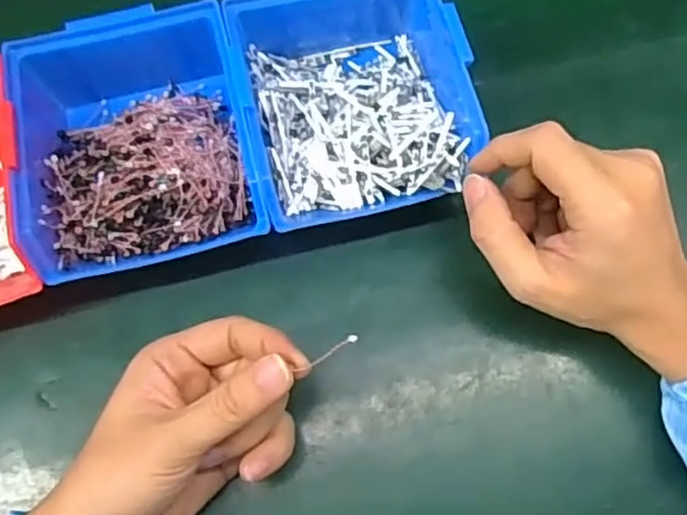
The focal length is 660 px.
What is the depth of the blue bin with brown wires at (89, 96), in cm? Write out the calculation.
Edges: (96, 18), (150, 264)
Real size: about 14.4 cm
Size in pixels = sqrt((150 - 96)^2 + (264 - 18)^2) = 252 px
Distance = focal length * real size / size in pixels = 660 * 14.4 / 252 = 37.7 cm
